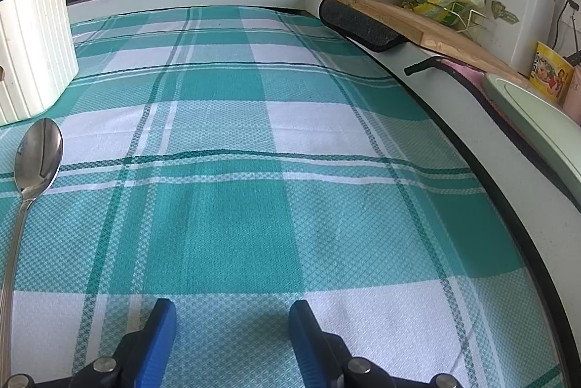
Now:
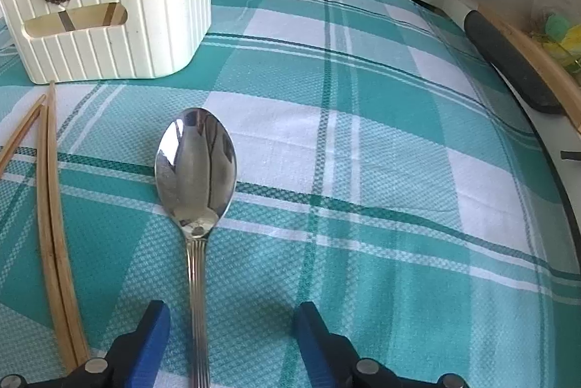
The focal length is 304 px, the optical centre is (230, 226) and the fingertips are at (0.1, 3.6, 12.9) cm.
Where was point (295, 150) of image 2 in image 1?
[119, 134]
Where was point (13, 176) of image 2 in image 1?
out of view
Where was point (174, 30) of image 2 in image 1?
[38, 77]
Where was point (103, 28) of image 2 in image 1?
out of view
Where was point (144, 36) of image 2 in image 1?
[18, 86]
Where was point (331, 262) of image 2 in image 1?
[135, 195]
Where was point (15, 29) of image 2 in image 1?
out of view
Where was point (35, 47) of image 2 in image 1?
out of view
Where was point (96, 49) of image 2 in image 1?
out of view
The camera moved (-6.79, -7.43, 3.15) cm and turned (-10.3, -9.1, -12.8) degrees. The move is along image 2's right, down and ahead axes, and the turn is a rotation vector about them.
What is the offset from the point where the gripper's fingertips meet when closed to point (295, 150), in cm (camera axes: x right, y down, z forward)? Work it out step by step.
Match in image 1: (119, 134)
Lens distortion: too large to triangulate
Estimated depth ≈ 17.1 cm
Right of the camera ≈ 3.8 cm
Down from the camera ≈ -4.5 cm
From the fingertips = (right, down, depth) − fingertips = (3.8, -4.5, 17.1) − (0.1, 3.6, 12.9) = (3.7, -8.1, 4.2) cm
Between the fingers? no
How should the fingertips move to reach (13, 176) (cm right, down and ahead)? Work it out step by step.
Match in image 1: out of view, so can't triangulate
Estimated depth ≈ 16.1 cm
Right of the camera ≈ -14.3 cm
Down from the camera ≈ -3.3 cm
From the fingertips = (right, down, depth) − fingertips = (-14.3, -3.3, 16.1) − (0.1, 3.6, 12.9) = (-14.4, -6.9, 3.2) cm
Between the fingers? no
